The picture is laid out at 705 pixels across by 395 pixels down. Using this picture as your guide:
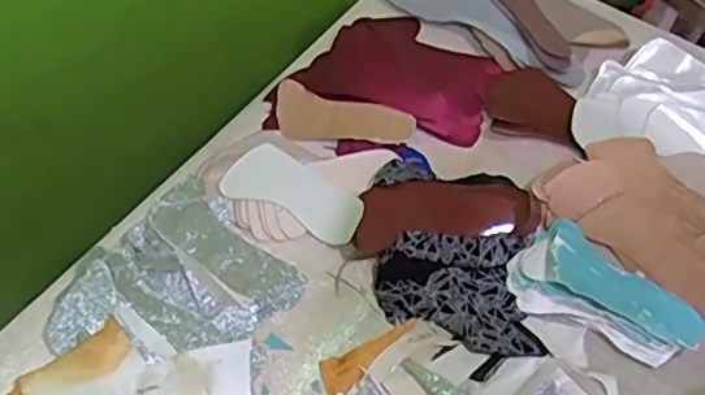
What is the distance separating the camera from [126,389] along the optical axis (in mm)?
679

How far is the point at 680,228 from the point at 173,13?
88.6cm

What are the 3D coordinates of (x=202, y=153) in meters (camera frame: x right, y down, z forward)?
(-0.174, -0.050, 0.873)

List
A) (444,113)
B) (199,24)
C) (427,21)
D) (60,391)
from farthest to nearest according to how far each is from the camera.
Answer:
1. (199,24)
2. (427,21)
3. (444,113)
4. (60,391)

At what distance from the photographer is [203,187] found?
2.726 feet

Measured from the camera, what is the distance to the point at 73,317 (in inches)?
28.43

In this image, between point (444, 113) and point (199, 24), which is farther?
point (199, 24)

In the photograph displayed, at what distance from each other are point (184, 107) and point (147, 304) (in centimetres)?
77.1

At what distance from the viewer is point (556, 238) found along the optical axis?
0.797 meters

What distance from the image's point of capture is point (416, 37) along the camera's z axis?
3.286 ft

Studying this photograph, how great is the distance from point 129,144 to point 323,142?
0.661 meters

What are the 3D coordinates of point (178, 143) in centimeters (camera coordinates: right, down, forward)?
(-34.0, -10.6, 147.7)

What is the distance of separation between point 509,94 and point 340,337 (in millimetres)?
386

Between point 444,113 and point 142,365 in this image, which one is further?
point 444,113

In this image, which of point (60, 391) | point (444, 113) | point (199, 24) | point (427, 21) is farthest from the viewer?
point (199, 24)

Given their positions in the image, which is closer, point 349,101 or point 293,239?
point 293,239

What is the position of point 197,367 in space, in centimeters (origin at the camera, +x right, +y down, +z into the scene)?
(-14.1, 15.4, 68.7)

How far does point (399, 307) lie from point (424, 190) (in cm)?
13.2

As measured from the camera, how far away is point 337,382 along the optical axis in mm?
723

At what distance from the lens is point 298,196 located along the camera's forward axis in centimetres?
80.7

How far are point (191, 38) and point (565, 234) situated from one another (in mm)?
814

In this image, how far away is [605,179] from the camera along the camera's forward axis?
84.5cm

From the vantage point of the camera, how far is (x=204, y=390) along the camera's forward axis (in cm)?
67.1
